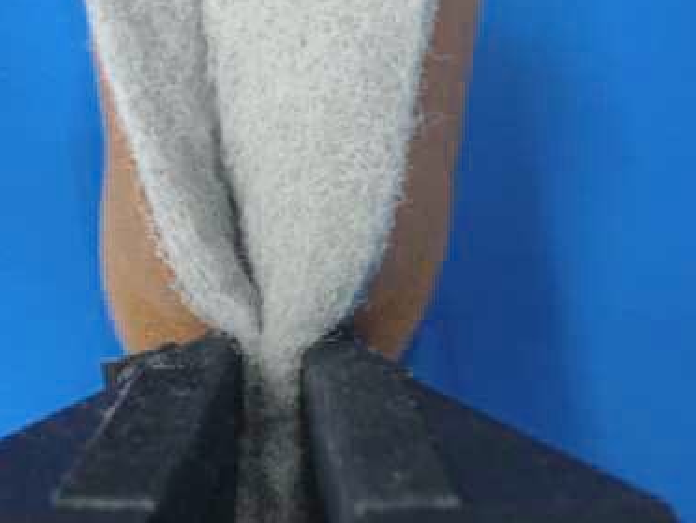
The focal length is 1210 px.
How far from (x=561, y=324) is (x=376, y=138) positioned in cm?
5.5

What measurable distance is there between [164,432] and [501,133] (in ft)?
0.361

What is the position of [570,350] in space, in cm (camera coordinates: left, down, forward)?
(-3.5, 1.4, 19.1)

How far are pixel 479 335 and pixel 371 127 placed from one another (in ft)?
0.166

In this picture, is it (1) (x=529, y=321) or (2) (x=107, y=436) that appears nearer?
(2) (x=107, y=436)

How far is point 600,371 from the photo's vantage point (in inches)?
7.49

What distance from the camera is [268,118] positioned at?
0.512 ft

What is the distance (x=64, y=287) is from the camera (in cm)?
19.0

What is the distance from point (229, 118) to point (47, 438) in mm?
69

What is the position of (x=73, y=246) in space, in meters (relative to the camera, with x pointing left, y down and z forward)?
(0.044, -0.002, 0.191)

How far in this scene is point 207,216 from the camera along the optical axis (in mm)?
154

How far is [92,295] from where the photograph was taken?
0.189 m

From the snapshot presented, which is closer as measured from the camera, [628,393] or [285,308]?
[285,308]

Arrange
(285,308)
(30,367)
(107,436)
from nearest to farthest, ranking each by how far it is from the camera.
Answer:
(107,436) < (285,308) < (30,367)

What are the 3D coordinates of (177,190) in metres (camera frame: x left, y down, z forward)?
(0.022, -0.009, 0.153)

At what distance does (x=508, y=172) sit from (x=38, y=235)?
0.076 metres

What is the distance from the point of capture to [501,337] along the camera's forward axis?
0.191m

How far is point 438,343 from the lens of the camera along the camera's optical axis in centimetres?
19.0

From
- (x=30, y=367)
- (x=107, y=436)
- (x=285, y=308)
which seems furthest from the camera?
(x=30, y=367)

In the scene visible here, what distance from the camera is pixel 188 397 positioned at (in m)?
0.114

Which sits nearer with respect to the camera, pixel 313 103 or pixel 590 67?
pixel 313 103

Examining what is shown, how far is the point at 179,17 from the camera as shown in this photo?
0.159 meters

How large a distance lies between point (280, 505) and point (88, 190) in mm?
68
